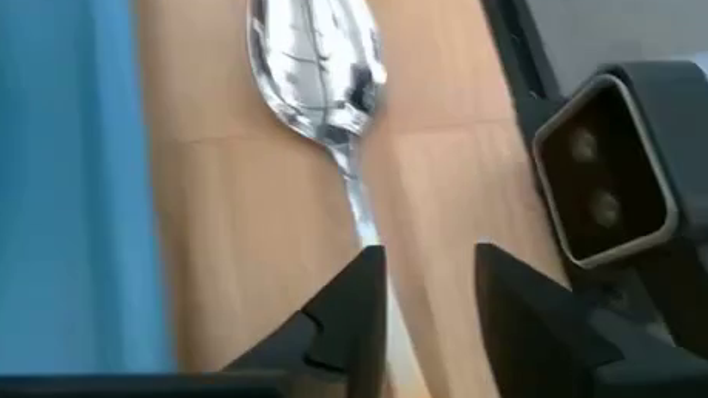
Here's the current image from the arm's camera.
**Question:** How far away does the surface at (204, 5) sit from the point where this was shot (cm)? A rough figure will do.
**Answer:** Roughly 17 centimeters from the viewpoint.

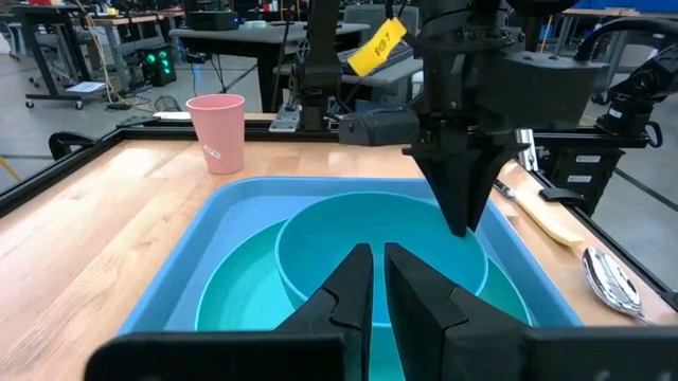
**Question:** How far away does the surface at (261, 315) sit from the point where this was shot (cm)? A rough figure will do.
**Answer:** Roughly 29 centimeters from the viewpoint.

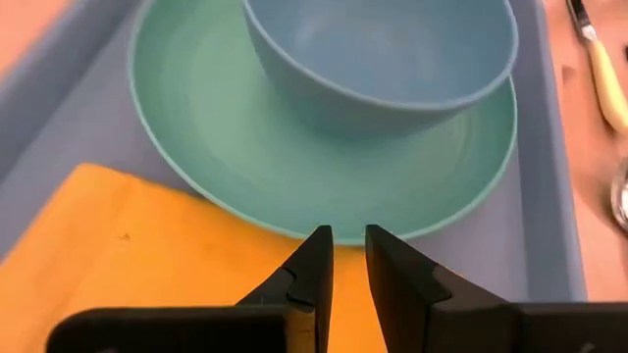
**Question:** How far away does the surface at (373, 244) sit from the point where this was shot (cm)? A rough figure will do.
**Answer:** Roughly 9 centimeters from the viewpoint.

